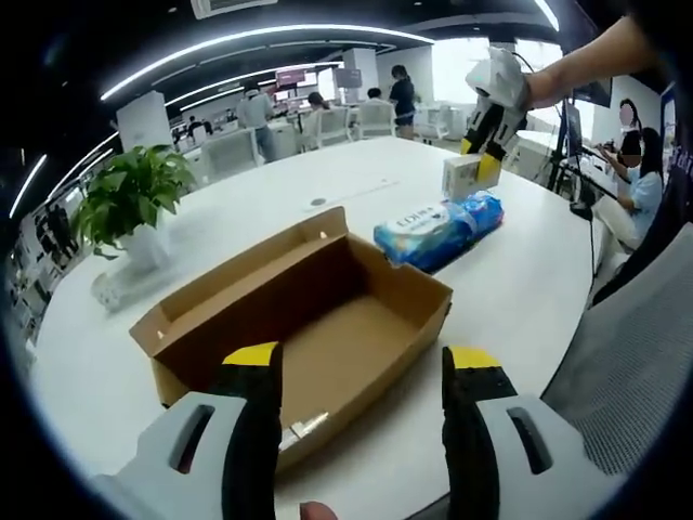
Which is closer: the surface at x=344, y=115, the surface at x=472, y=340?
The surface at x=472, y=340.
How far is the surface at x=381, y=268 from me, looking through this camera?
274 mm.
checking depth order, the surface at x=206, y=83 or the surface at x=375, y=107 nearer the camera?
The surface at x=375, y=107.
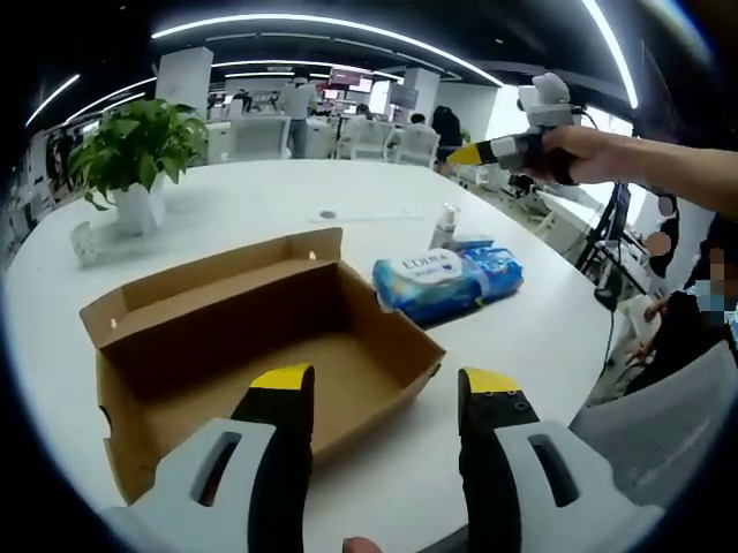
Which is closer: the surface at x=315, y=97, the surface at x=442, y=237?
The surface at x=442, y=237.
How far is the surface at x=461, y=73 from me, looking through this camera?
4555 mm.
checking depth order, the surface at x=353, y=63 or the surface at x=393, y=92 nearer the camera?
The surface at x=393, y=92.
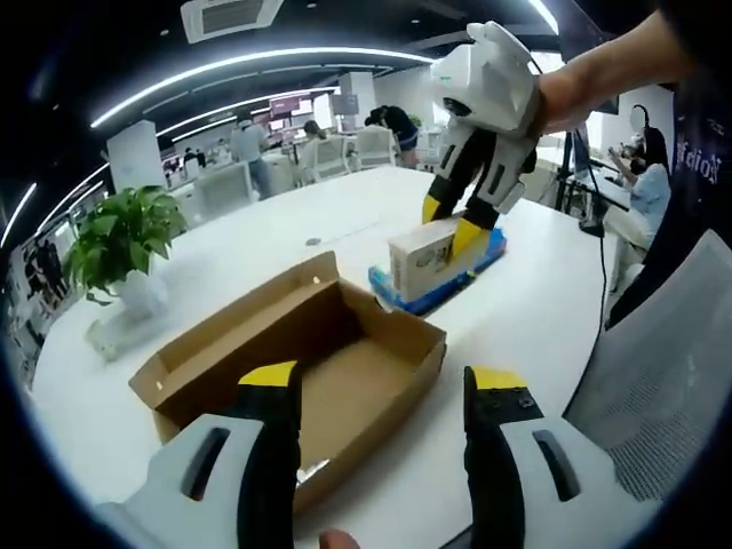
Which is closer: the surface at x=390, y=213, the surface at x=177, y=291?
The surface at x=177, y=291.
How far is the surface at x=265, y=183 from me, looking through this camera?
2608 mm.
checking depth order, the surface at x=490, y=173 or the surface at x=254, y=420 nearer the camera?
The surface at x=254, y=420.
